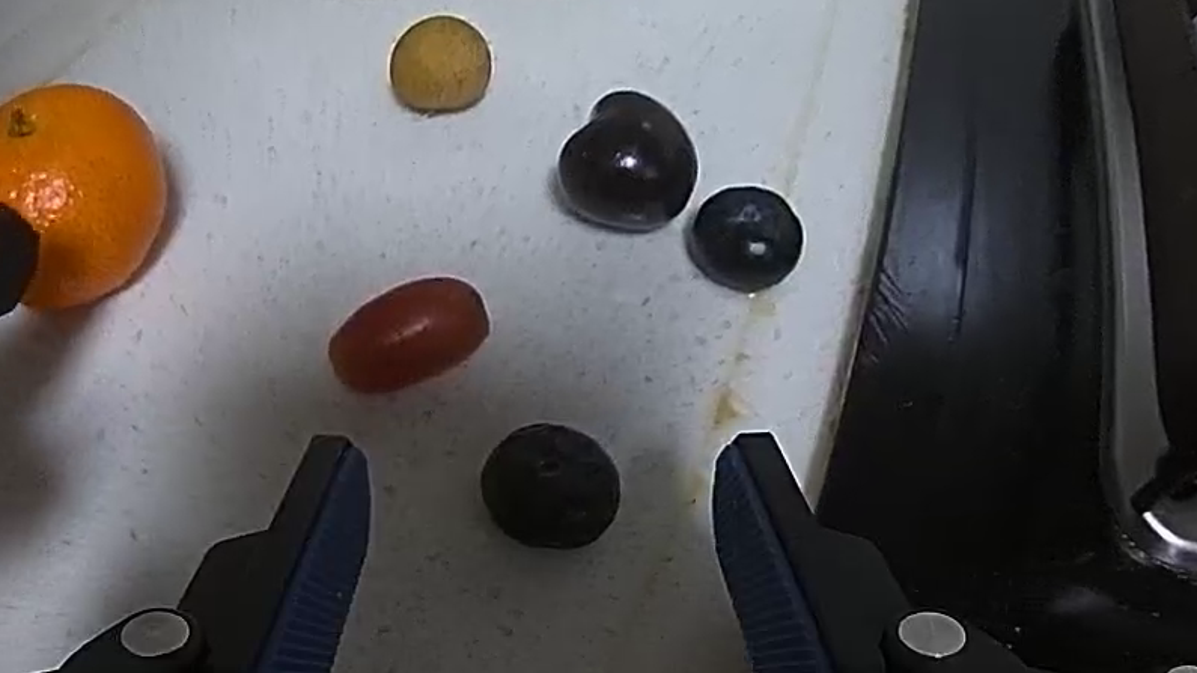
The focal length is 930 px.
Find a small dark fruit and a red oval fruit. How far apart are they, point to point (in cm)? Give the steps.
Small dark fruit: pixel (551, 485), depth ~ 14.5 cm
Red oval fruit: pixel (408, 334), depth ~ 16.2 cm
Difference across the image ~ 3.4 cm
Depth difference = 16.2 - 14.5 = 1.7 cm
Distance = sqrt(difference across the image**2 + depth difference**2) = sqrt(3.4**2 + 1.7**2) = 3.8 cm
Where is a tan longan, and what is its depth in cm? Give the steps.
Location: (441, 63)
Edges: (389, 65), (493, 65)
Apparent size = 493 - 389 = 104 px
Actual size ~ 2.4 cm
Distance from the camera = focal length * actual size / apparent size = 930 * 2.4 / 104 = 21.5 cm
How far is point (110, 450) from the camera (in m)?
0.156
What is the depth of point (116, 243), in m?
0.167
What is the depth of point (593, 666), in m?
0.135
